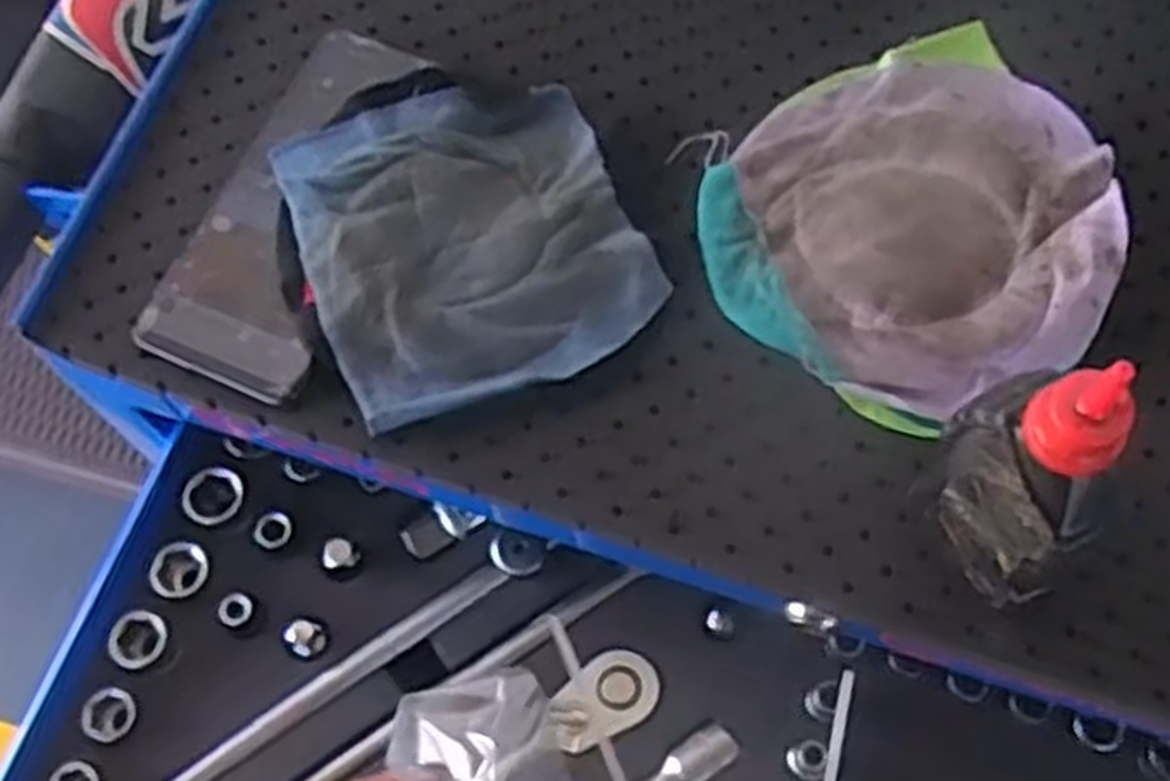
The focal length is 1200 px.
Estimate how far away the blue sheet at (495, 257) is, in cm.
47.9
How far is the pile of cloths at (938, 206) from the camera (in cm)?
46.6
